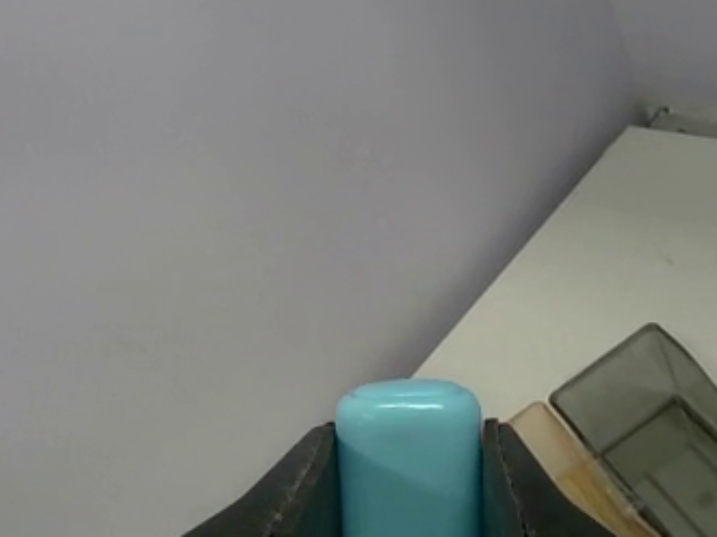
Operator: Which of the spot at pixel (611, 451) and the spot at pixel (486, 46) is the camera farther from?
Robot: spot at pixel (486, 46)
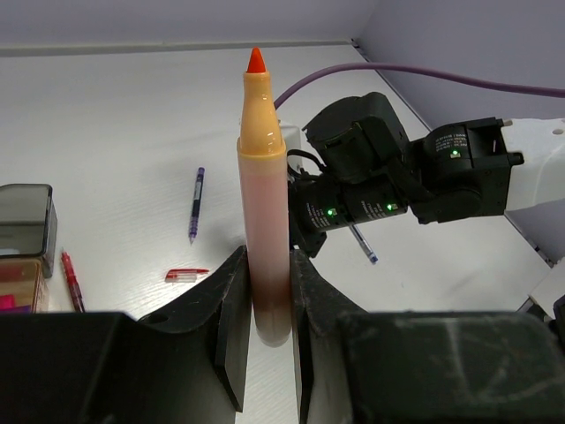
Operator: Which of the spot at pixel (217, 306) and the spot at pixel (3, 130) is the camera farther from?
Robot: spot at pixel (3, 130)
